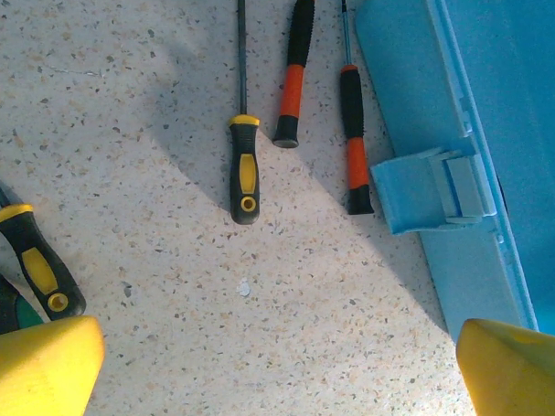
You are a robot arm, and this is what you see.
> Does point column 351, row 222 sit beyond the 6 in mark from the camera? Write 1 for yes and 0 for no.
1
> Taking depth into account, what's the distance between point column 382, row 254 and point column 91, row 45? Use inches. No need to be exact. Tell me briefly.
Looks like 8 in.
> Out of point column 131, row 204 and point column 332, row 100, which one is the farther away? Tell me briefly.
Point column 332, row 100 is deeper.
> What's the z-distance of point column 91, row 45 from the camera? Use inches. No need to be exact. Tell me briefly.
Roughly 7 in.
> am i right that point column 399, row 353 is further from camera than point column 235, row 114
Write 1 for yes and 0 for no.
1
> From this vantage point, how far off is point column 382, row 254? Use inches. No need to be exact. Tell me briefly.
9 in or so.
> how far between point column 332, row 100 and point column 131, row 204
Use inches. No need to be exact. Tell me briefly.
That's roughly 5 in.
